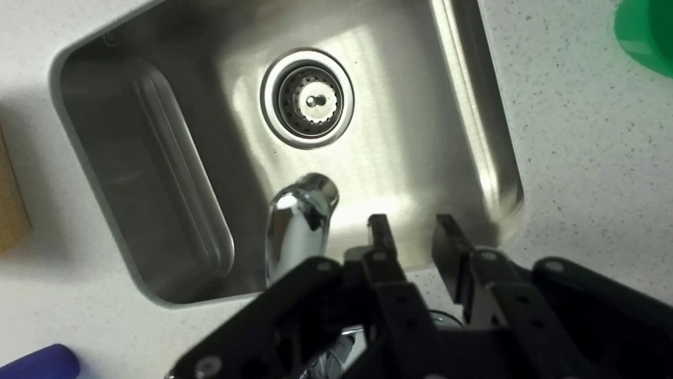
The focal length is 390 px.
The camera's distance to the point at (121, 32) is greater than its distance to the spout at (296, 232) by 20 cm.
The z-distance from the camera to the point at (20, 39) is 36 cm.
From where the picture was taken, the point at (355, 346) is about 34 cm away.
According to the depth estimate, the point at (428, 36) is 39 cm from the camera.
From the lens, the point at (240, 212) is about 52 cm away.
